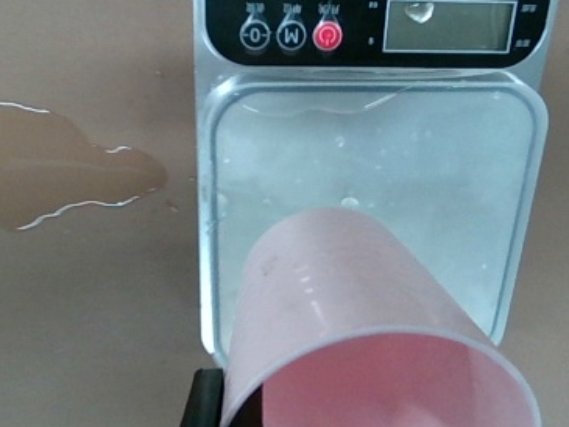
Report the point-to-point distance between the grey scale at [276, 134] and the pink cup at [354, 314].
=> ~117 mm
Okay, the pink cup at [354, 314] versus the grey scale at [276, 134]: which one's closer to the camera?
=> The pink cup
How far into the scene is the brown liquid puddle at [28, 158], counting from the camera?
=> ~267 mm
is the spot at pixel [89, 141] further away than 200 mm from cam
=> Yes
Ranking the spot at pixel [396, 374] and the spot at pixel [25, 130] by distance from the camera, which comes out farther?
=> The spot at pixel [25, 130]
